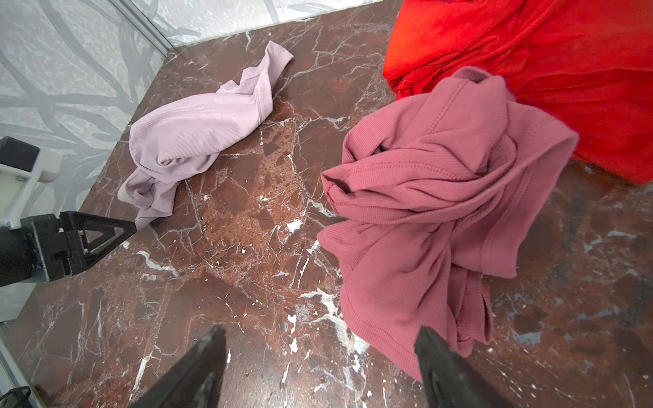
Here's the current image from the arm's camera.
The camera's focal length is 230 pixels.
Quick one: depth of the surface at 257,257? 29.4 centimetres
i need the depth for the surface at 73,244 26.1 centimetres
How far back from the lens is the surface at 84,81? 54.7 centimetres
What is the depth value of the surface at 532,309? 18.1 centimetres
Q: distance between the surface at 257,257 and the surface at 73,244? 20.4 centimetres
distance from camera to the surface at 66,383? 34.5 centimetres
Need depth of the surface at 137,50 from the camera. 62.8 centimetres
